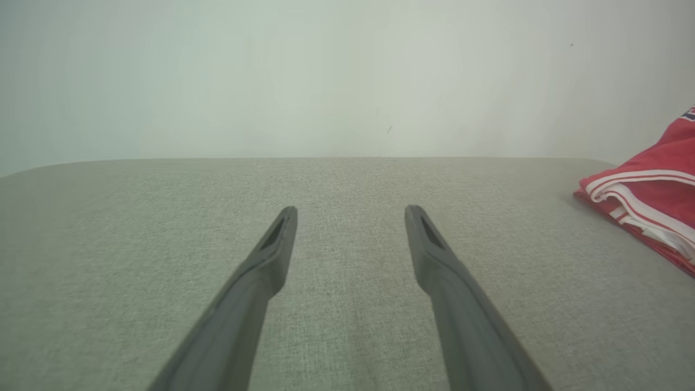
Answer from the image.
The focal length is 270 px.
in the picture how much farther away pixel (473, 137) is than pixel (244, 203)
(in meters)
0.355m.

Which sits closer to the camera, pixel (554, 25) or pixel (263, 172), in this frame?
Pixel (263, 172).

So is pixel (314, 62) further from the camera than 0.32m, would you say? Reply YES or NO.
YES.

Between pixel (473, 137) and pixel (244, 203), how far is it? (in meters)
0.555m.

